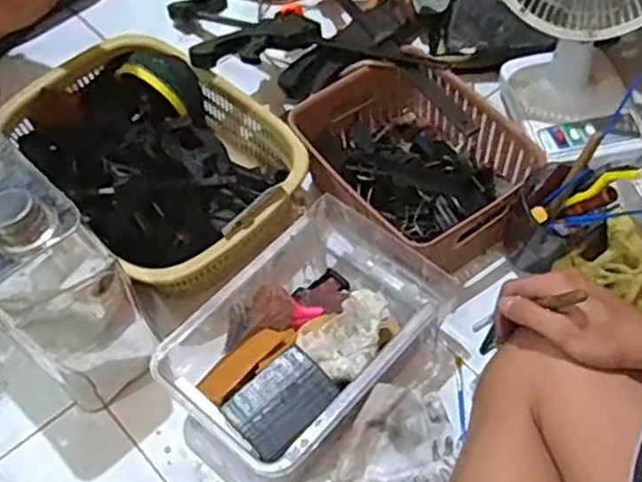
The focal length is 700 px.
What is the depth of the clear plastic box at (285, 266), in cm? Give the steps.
Endpoints: (393, 236), (208, 435)
Physical size ≈ 27.1 cm
Size in pixels = √((393 - 208)² + (435 - 236)²) = 272 px
Distance = focal length × physical size / size in pixels = 700 × 27.1 / 272 = 69.7 cm
